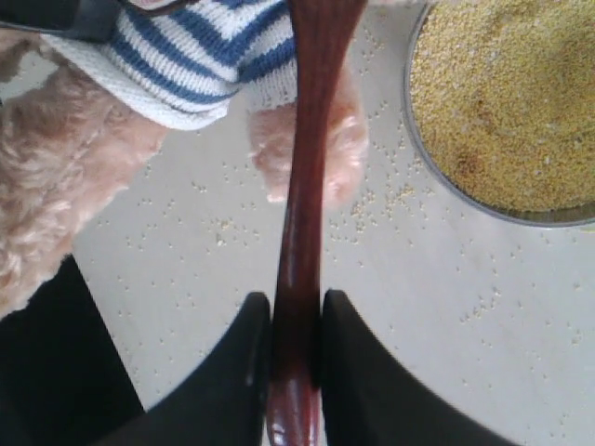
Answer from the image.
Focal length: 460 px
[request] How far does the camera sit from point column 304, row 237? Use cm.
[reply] The depth is 10.6 cm.
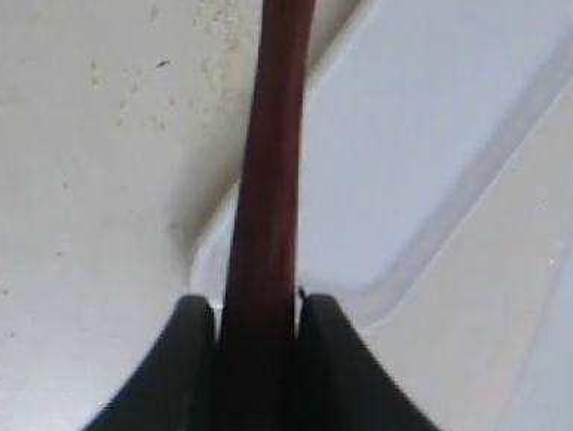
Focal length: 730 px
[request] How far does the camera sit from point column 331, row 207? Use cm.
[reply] The depth is 35.4 cm.
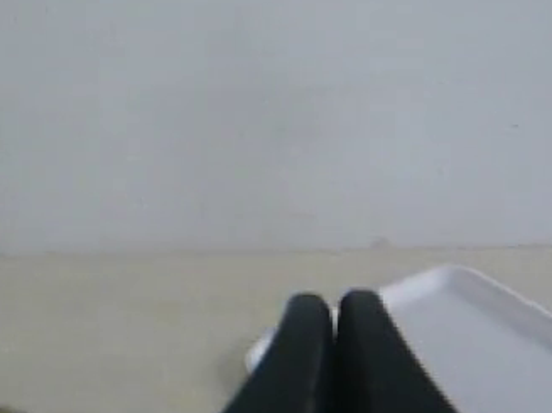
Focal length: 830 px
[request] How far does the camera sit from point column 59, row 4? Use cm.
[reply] The depth is 73.1 cm.
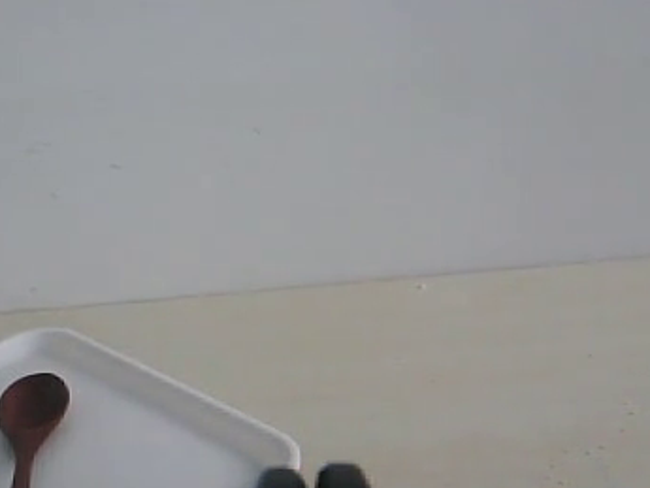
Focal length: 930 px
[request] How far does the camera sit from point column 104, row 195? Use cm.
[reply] The depth is 65.3 cm.
